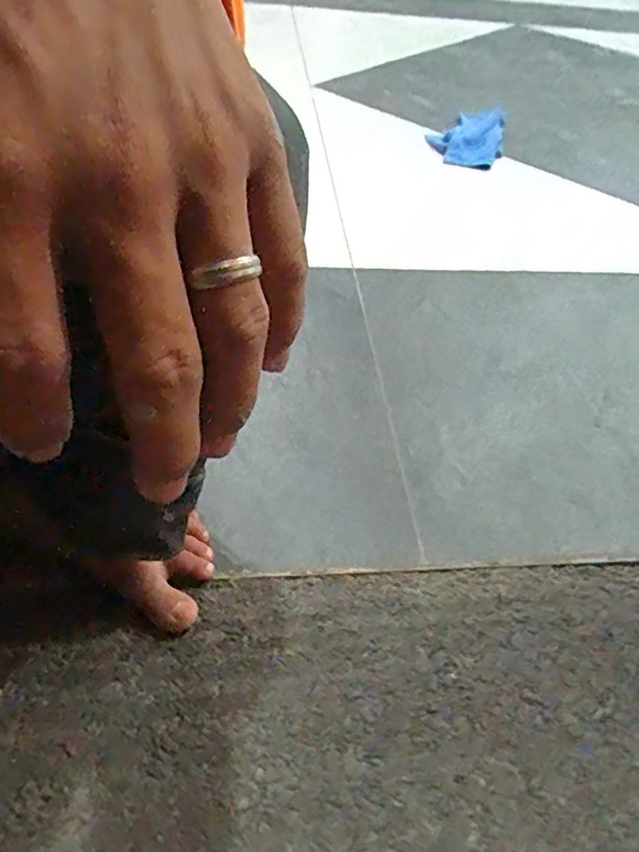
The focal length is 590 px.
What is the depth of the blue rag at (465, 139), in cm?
131.9
